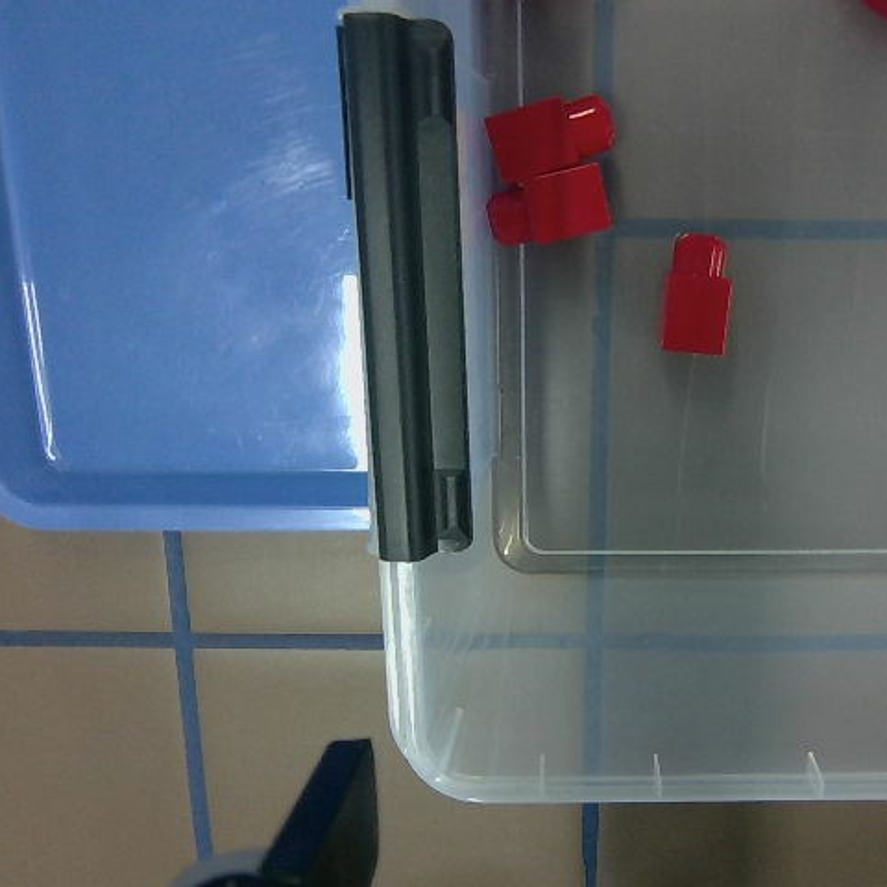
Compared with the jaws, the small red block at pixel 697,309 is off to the right.
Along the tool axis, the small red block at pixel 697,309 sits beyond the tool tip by 10.6 inches.
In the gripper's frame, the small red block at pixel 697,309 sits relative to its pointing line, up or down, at 3.8 inches up.
